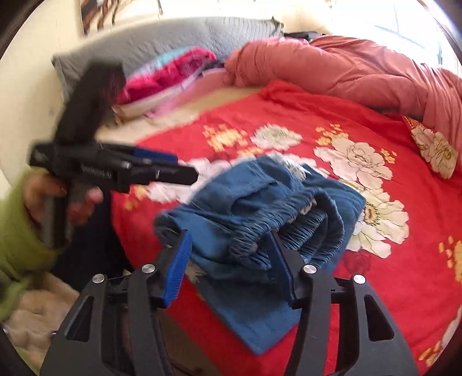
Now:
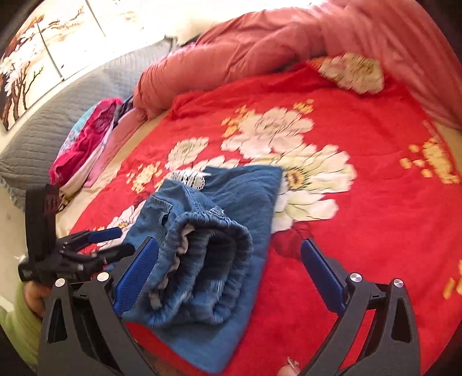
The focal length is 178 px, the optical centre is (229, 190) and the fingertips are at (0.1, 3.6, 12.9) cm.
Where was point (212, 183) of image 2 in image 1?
[312, 183]
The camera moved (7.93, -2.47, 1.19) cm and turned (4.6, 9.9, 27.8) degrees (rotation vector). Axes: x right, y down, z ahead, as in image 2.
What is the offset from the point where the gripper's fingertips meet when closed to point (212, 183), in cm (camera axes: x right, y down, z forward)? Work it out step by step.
Match in image 1: (312, 183)
Lens distortion: too large to triangulate
Depth ≈ 22.3 cm
Right of the camera = (x − centre x) × depth ÷ focal length = (212 − 229) × 22.3 ÷ 178 = -2.1 cm
Down from the camera = (y − centre y) × depth ÷ focal length = (183 − 190) × 22.3 ÷ 178 = -0.9 cm
Offset = (right, down, depth) − fingertips = (-2.1, -0.9, 22.3) − (0.1, 3.6, 12.9) = (-2.2, -4.5, 9.4) cm
Between the fingers? no
